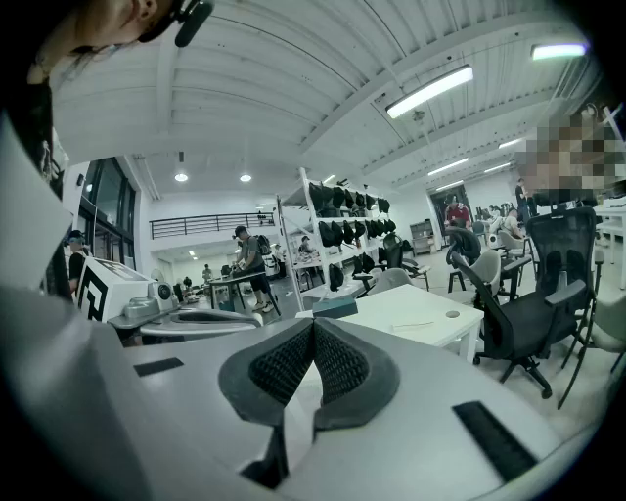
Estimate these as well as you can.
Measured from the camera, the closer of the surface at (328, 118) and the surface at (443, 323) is the surface at (443, 323).
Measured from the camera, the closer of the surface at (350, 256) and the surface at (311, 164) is the surface at (350, 256).
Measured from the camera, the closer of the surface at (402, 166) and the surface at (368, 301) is the surface at (368, 301).
